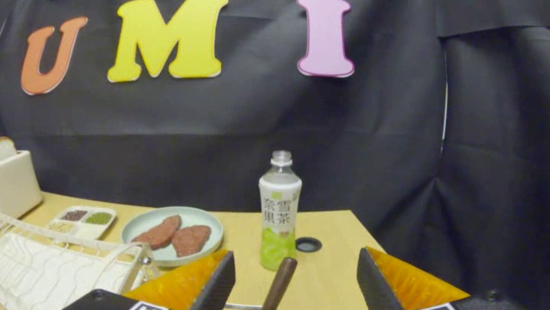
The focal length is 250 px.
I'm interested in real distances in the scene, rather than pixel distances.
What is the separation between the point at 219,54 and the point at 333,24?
0.343 meters

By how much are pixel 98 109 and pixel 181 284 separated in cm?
72.1

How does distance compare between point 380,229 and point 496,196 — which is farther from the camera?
point 380,229

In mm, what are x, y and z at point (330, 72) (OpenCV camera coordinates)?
(149, -263, 646)

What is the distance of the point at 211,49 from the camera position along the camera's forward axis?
60.4cm

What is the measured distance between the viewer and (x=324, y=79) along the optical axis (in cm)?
65.3

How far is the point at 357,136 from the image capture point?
69.1 cm

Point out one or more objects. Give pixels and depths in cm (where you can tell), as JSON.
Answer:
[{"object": "white dish rack", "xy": [31, 266]}, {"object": "green plate", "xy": [139, 229], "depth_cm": 44.1}]

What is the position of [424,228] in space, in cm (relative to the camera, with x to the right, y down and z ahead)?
(53.6, 30.9, 74.4)

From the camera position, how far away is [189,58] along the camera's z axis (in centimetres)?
60.0

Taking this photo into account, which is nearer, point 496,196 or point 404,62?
point 496,196

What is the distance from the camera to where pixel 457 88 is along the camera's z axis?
0.618m

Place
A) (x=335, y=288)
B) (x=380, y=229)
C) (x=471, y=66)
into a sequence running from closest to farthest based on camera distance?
1. (x=335, y=288)
2. (x=471, y=66)
3. (x=380, y=229)

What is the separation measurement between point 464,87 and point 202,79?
787 millimetres

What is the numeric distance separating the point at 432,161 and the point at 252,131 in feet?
1.943

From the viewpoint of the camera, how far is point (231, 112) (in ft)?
2.106

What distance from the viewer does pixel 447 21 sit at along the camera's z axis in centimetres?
57.5

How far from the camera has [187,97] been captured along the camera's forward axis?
621 millimetres
